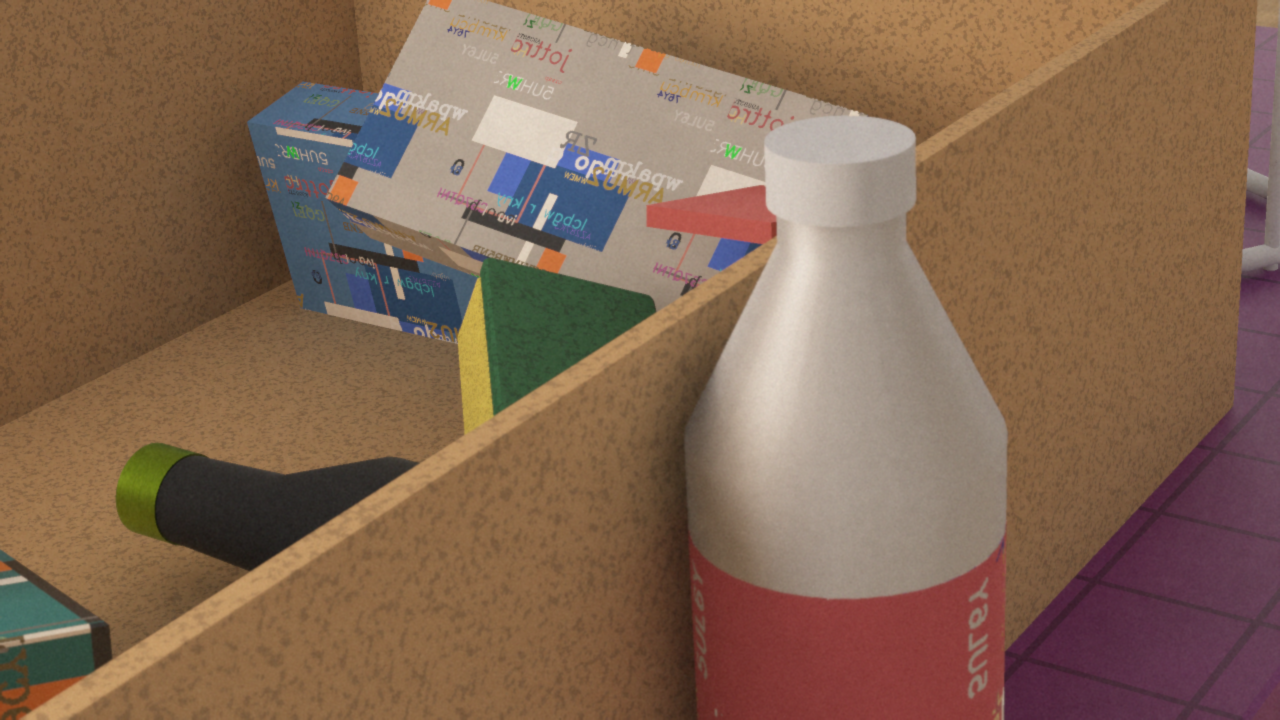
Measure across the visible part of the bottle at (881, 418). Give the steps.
True size ≈ 6.5 cm
Endpoints: (690, 418), (1003, 418)
Apparent size = 1003 - 690 = 313 px
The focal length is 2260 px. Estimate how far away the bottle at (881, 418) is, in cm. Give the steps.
Depth = focal length · true size / apparent size = 2260 · 6.5 / 313 = 46.9 cm
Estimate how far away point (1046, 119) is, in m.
0.62
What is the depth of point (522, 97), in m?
0.78
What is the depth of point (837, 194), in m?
0.44
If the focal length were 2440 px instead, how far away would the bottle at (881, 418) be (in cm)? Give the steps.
Depth = focal length · true size / apparent size = 2440 · 6.5 / 313 = 50.7 cm
